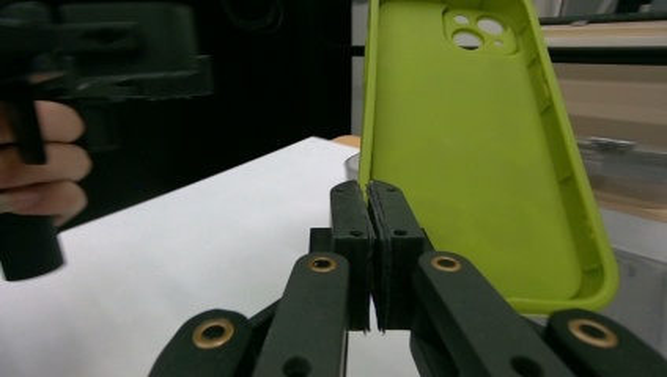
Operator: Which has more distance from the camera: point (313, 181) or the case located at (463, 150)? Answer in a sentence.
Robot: In this photo, of the case located at (463, 150) and point (313, 181), the more distant one is point (313, 181).
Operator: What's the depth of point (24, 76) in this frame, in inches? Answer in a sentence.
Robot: From where the picture was taken, point (24, 76) is about 4.5 inches away.
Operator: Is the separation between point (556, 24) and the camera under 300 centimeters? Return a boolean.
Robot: True
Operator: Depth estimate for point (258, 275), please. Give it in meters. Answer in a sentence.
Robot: Point (258, 275) has a depth from the camera of 0.316 meters.
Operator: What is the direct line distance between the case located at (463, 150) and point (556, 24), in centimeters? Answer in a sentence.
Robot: The 3D distance between the case located at (463, 150) and point (556, 24) comes to 154.7 centimeters.
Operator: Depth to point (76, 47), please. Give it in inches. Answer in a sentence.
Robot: The distance from the camera to point (76, 47) is 4.6 inches.
